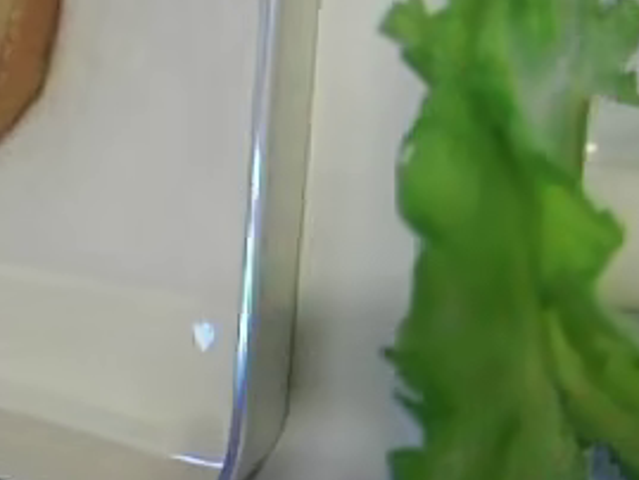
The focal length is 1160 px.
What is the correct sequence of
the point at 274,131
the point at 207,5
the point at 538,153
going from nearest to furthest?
the point at 538,153, the point at 274,131, the point at 207,5

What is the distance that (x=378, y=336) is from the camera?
243mm

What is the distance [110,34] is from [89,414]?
9.5cm

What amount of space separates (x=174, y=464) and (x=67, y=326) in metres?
0.05

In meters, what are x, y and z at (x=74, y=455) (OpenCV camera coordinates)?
(-0.061, 0.053, 0.285)

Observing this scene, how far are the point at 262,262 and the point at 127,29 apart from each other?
7.6 cm

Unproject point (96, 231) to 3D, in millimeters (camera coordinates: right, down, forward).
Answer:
(-56, -2, 292)

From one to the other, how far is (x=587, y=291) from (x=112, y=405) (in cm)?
19.7

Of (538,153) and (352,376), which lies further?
(352,376)

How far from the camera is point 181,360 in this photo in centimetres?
27.5

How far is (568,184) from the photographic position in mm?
108

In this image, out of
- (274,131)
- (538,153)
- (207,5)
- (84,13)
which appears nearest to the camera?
(538,153)

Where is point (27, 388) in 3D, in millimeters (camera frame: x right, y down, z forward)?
(-78, 40, 309)

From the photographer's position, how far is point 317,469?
0.829 ft

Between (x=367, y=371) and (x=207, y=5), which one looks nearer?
(x=367, y=371)

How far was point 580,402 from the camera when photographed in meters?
0.12

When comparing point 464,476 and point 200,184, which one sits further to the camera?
point 200,184

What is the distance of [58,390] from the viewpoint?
302 millimetres

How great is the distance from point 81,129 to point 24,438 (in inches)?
3.16

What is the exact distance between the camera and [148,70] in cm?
27.9

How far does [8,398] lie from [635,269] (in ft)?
0.67

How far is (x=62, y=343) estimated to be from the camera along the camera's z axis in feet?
0.98

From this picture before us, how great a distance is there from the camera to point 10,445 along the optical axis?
0.29m
